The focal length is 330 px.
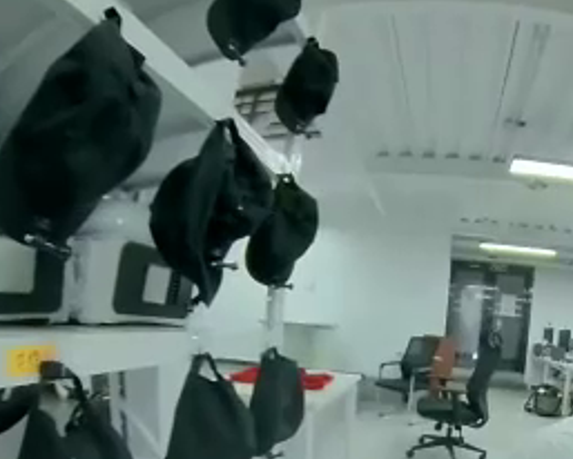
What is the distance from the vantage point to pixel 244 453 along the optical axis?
505 millimetres

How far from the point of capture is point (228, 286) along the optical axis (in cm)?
491.2

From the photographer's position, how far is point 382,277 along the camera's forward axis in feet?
14.347

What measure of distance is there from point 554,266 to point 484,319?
1385 mm

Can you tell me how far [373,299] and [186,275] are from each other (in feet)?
13.259

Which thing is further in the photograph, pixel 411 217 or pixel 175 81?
pixel 411 217

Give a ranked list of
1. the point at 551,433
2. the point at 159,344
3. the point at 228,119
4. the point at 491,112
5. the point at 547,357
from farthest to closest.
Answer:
the point at 547,357 → the point at 491,112 → the point at 551,433 → the point at 228,119 → the point at 159,344

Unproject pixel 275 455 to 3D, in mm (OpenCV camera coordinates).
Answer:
(-61, 541, 728)

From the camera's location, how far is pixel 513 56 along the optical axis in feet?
6.247

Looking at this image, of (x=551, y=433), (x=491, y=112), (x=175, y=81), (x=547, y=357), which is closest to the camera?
(x=175, y=81)

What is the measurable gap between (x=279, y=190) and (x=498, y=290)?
14.679 feet

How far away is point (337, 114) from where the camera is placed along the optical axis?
114.85 inches

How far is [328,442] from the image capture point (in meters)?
1.807

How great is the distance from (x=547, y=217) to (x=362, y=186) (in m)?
2.558

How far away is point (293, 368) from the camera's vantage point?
2.478 ft

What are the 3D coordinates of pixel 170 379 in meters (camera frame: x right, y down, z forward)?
(-0.398, 0.452, 1.055)

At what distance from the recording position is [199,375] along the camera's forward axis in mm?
545

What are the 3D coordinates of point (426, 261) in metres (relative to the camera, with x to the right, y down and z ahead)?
(1.828, 0.360, 4.277)

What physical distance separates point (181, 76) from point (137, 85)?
21.8cm

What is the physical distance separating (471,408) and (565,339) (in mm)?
2695

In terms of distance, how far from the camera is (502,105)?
2.370m

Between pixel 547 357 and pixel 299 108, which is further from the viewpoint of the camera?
pixel 547 357

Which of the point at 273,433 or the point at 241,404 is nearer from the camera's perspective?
the point at 241,404
